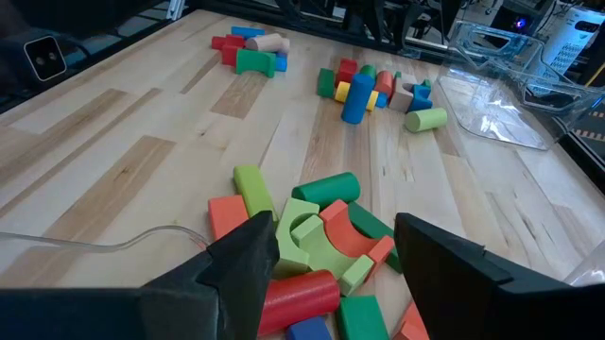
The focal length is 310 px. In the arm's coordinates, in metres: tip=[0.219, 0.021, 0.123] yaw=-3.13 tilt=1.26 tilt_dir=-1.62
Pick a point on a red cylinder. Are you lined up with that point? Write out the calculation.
Red cylinder: pixel (303, 297)
Where the gripper would land if it went straight down: below the picture
Offset right in the picture ≈ 0.006 m
Offset up in the picture ≈ 0.031 m
Picture right, in the arm's axes = (cos(yaw), sin(yaw)) = (cos(-3.13), sin(-3.13)) = (-1.000, -0.012)
Picture up, in the arm's axes = (-sin(yaw), cos(yaw)) = (0.012, -1.000)
Move = offset right * picture right + offset up * picture up = 0.006 * (-1.000, -0.012) + 0.031 * (0.012, -1.000) = (-0.006, -0.031) m
New position = tip + move = (0.219, 0.021) + (-0.006, -0.031) = (0.213, -0.010) m
Length of the move = sqrt((-0.006)^2 + (-0.031)^2) = 0.032 m
Lined up (within 0.02 m)? 0.032 >= 0.02, so no
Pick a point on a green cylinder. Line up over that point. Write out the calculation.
Green cylinder: pixel (335, 188)
Where the gripper would land if it went straight down: below the picture
Offset right in the picture ≈ 0.033 m
Offset up in the picture ≈ 0.139 m
Picture right, in the arm's axes = (cos(yaw), sin(yaw)) = (cos(-3.13), sin(-3.13)) = (-1.000, -0.012)
Picture up, in the arm's axes = (-sin(yaw), cos(yaw)) = (0.012, -1.000)
Move = offset right * picture right + offset up * picture up = 0.033 * (-1.000, -0.012) + 0.139 * (0.012, -1.000) = (-0.031, -0.139) m
New position = tip + move = (0.219, 0.021) + (-0.031, -0.139) = (0.188, -0.118) m
Length of the move = sqrt((-0.031)^2 + (-0.139)^2) = 0.142 m
Already lined up (within 0.02 m)? 0.142 >= 0.02, so no
